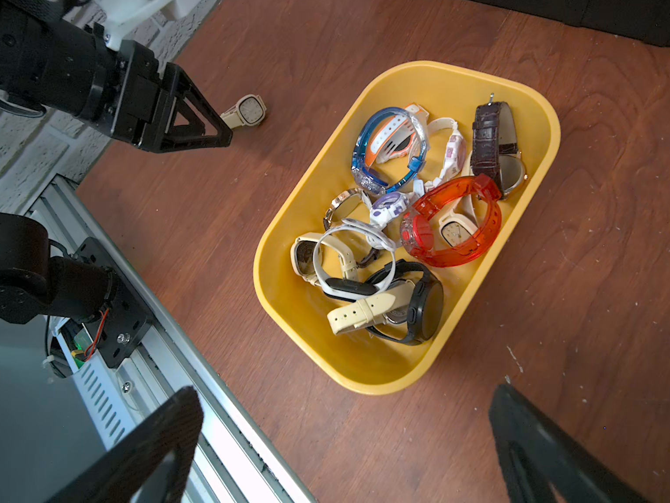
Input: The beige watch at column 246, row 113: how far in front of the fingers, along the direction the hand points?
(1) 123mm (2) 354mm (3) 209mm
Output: 2
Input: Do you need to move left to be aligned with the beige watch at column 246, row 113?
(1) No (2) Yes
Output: 2
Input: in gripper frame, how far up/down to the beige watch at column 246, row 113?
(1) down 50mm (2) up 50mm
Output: 2
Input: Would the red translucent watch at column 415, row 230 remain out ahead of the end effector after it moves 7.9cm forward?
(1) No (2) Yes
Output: 2
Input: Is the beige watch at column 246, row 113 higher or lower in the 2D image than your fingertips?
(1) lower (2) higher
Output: 2
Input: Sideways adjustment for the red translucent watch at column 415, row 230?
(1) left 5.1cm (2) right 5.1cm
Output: 2
